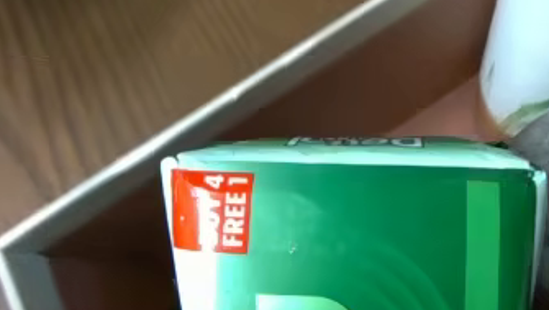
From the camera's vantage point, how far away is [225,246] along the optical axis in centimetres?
6.9

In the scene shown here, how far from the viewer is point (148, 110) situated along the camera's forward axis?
8.85 inches

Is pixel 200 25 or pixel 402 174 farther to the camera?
pixel 200 25

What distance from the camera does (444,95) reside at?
7.68 inches

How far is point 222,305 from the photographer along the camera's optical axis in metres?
0.070

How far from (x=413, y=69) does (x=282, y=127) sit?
4.6 centimetres

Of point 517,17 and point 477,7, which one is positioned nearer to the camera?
point 517,17

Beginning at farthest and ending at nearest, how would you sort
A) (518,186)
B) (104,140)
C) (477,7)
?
(104,140) → (477,7) → (518,186)

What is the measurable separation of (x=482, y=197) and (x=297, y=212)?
2.3 cm

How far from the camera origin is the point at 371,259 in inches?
2.57

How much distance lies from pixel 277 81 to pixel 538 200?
0.068m

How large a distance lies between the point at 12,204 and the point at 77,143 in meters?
0.034

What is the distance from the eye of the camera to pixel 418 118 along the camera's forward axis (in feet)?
0.641

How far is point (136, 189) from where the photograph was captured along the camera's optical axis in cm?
12.8

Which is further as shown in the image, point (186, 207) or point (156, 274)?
point (156, 274)

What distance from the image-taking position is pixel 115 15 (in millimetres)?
241

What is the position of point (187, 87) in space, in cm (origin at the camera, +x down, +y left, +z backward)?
(-2.8, 3.4, -22.4)

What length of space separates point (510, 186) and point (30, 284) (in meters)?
0.099

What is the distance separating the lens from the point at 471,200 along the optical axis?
0.205 ft

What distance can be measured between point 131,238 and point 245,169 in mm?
90

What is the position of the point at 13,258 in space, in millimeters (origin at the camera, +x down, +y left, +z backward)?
(21, 53, -120)

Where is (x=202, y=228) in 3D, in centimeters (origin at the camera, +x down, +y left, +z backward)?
(0.9, 0.9, -7.0)

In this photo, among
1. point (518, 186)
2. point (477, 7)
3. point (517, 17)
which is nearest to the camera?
point (518, 186)
